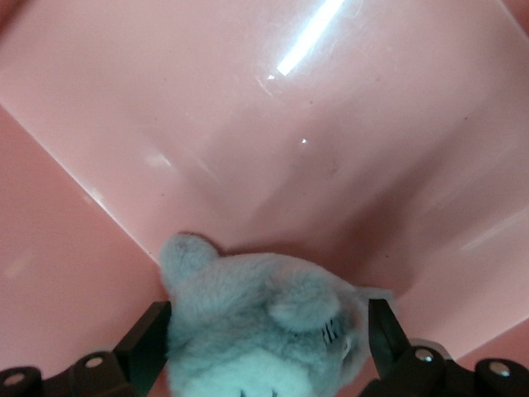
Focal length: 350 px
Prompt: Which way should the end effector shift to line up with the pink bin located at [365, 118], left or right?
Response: right

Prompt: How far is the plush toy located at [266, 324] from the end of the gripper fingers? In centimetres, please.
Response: approximately 4 centimetres

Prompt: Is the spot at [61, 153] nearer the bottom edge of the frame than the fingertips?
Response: no

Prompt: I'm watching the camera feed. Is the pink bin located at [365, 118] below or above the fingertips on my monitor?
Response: above

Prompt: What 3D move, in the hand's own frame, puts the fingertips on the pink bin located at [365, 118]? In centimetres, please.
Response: right by 5 centimetres, up by 9 centimetres and forward by 2 centimetres

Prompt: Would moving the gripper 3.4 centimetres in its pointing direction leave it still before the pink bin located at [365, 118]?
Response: no

